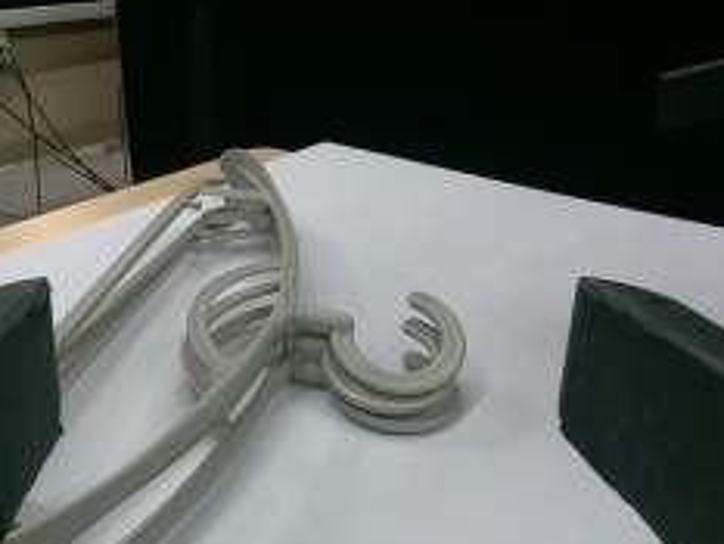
Please tell me whether the point at [430, 234] or the point at [122, 340] is farther from the camera.
point at [430, 234]

Is the camera more than 4000mm away from the point at [10, 88]?
Nope.

Quick one: depth of the point at [163, 132] in mm?
1502

